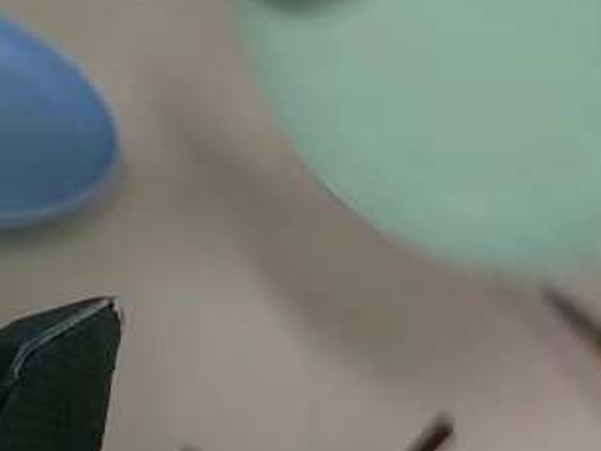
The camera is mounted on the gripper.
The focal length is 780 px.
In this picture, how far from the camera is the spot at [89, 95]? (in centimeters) Approximately 46.8 cm
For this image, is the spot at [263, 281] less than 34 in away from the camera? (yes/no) Yes
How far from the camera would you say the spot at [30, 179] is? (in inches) Approximately 15.4 in
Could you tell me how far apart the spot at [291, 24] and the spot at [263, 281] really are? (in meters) Approximately 0.156 m
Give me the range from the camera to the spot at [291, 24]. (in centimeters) Approximately 31.8 cm
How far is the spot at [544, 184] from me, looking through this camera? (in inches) Approximately 11.9 in
